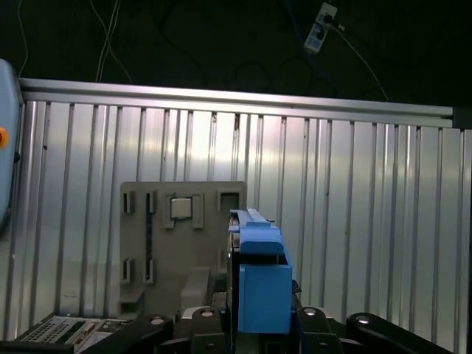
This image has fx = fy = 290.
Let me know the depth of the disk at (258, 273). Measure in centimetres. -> 11.2 centimetres or so.
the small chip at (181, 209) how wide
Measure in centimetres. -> Just about 3.2 centimetres.
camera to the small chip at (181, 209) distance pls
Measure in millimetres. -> Estimated at 473 millimetres.
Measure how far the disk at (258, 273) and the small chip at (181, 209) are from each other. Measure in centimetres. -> Straight line: 37.4 centimetres.
